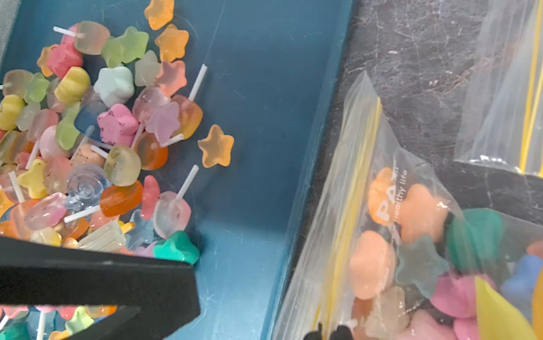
Along the camera's viewing axis, the spot at pixel (68, 223) is 22.5 centimetres out.
Weighing the spot at pixel (4, 316) against the spot at pixel (422, 266) for camera distance, the nearer is the spot at pixel (422, 266).
Comparing the spot at pixel (191, 143) and the spot at pixel (431, 42), the smaller distance from the camera belongs to the spot at pixel (431, 42).
The distance from the camera to the spot at pixel (171, 19) comes out to 22.9 centimetres.
The distance from the camera to the spot at pixel (287, 64) comes out to 18.5 centimetres.
